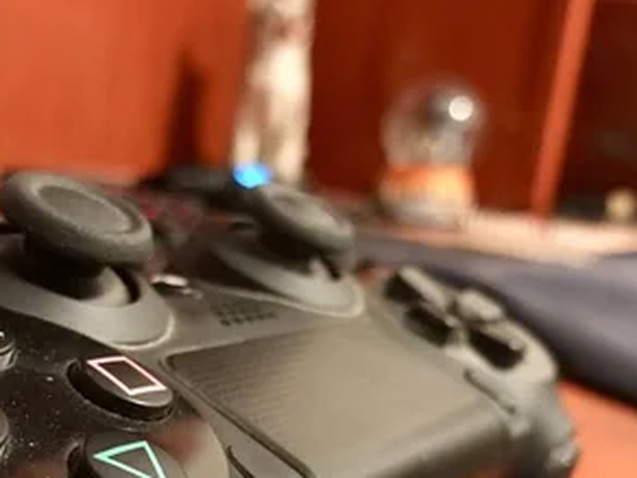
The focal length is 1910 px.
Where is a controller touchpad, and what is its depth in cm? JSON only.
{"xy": [354, 417], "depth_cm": 23.1}
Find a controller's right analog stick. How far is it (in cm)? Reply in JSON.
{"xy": [75, 221], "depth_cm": 22.6}
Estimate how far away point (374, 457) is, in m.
0.23
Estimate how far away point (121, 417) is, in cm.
20.2
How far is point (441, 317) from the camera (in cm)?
26.8
